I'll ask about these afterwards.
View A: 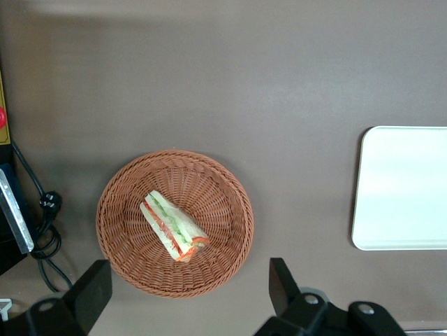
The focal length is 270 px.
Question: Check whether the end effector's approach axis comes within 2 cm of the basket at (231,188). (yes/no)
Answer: no

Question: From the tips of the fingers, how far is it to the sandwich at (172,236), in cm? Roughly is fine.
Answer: 31

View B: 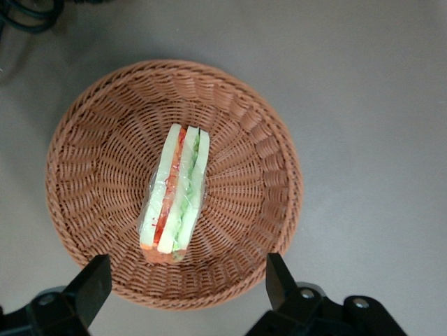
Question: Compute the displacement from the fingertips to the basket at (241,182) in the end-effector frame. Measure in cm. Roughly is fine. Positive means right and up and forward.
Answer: 3, 1, 18

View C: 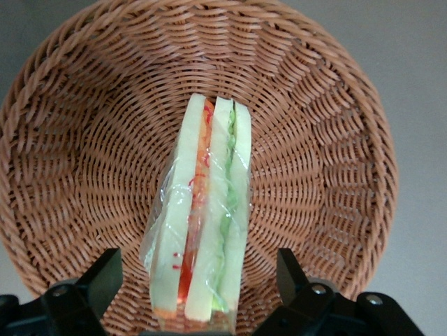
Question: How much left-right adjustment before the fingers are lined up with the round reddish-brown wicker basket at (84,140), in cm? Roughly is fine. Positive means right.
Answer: -11

